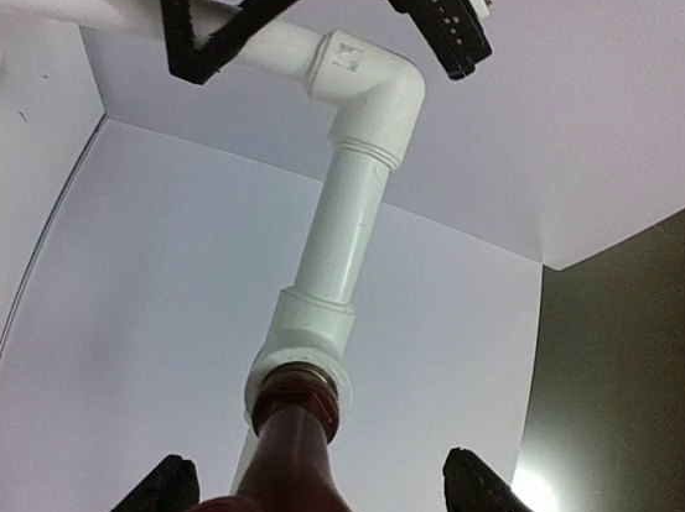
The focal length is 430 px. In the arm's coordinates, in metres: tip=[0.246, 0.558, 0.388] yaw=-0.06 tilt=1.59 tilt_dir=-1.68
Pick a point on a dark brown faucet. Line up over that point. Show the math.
Dark brown faucet: at (296, 440)
Where the gripper would land: (297, 470)
Offset right in the picture ~ 0.000 m
Offset up in the picture ~ -0.008 m (measured in the arm's xy plane; from this camera angle, the point appears above the landing spot)
Picture right, in the arm's axes = (cos(yaw), sin(yaw)) = (cos(-0.06), sin(-0.06)) = (0.998, -0.060)
Picture up, in the arm's axes = (-sin(yaw), cos(yaw)) = (0.060, 0.998)
Move = offset right * picture right + offset up * picture up = 0.000 * (0.998, -0.060) + (-0.008) * (0.060, 0.998) = (0.000, -0.008) m
New position = tip + move = (0.246, 0.558) + (0.000, -0.008) = (0.246, 0.550) m
Distance to move = sqrt(0.000**2 + (-0.008)**2) = 0.008 m
Lined up already (within 0.02 m)? 0.008 < 0.02, so yes
